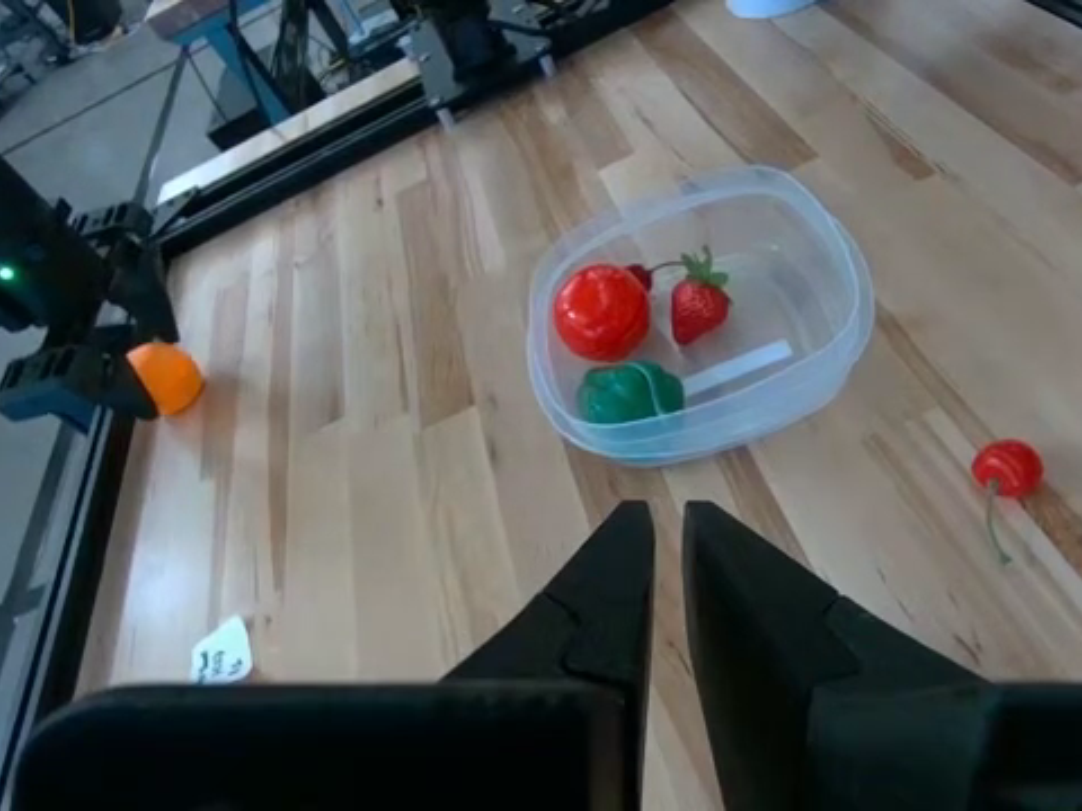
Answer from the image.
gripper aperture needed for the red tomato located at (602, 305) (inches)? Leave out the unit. 2.1
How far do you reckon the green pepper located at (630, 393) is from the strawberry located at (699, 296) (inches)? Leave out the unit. 3.0
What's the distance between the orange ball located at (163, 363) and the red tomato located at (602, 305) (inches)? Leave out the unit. 13.4
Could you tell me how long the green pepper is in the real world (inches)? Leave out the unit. 2.0
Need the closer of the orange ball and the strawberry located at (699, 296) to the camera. strawberry
